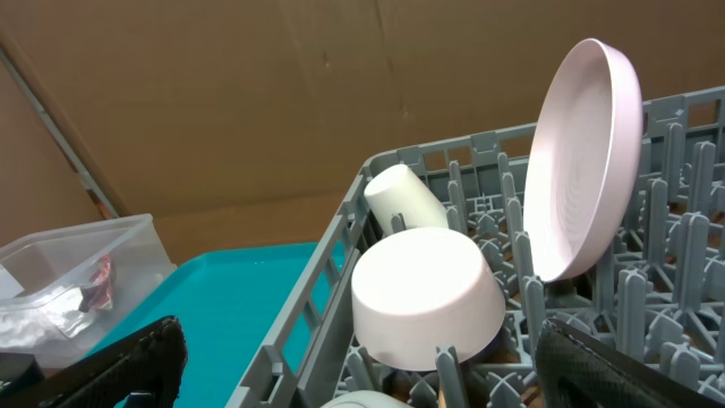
Give me the depth of the spot at pixel (547, 345).
Answer:
9.0 cm
The spot at pixel (415, 241) or the spot at pixel (101, 18), which one's closer?
Answer:
The spot at pixel (415, 241)
How big is the depth gap between the spot at pixel (519, 19) and the spot at pixel (644, 298)?
Answer:
27.2 cm
Guess how far the spot at pixel (114, 201) is from the lens.
Answer:
95.4 cm
